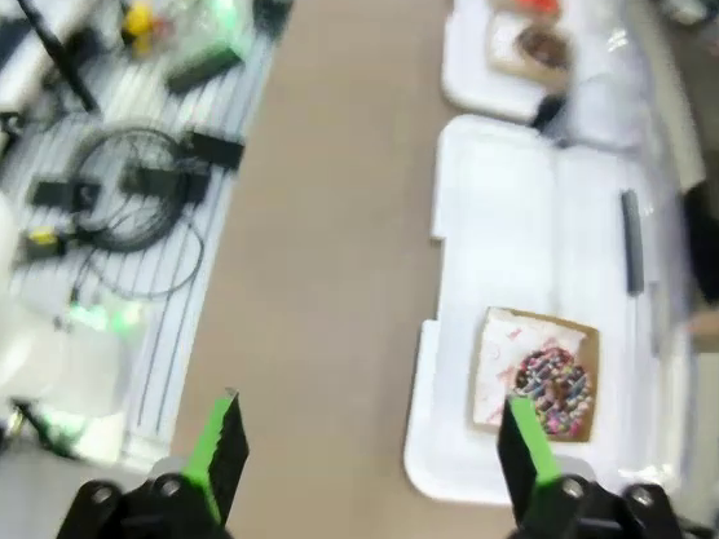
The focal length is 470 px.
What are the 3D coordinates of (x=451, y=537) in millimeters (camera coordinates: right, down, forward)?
(100, 283, 435)

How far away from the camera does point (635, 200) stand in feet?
1.158

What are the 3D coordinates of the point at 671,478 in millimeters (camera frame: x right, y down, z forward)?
(268, 176, 308)

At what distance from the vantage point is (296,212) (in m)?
0.542

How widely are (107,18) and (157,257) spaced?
630mm

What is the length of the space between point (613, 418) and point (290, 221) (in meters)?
0.447

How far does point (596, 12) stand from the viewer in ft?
1.532

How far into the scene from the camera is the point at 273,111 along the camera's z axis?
23.33 inches

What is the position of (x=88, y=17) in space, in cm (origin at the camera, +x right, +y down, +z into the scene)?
(-60.1, -57.0, 81.7)

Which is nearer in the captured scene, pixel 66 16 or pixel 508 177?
pixel 508 177

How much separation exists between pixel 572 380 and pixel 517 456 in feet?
1.314

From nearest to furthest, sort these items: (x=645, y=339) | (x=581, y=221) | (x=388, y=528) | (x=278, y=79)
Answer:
(x=388, y=528) < (x=645, y=339) < (x=581, y=221) < (x=278, y=79)

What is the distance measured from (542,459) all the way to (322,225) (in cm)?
45.7

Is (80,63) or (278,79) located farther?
(80,63)

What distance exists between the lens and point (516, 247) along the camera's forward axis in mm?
541

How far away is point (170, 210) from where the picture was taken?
0.674 meters

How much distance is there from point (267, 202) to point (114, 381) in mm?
322

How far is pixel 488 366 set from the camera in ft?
1.580

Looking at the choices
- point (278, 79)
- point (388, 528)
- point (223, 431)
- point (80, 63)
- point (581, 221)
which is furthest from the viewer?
point (80, 63)

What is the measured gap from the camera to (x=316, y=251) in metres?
0.528

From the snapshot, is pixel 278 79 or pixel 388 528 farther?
pixel 278 79

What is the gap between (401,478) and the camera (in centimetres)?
45.3

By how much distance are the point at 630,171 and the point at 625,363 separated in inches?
11.07
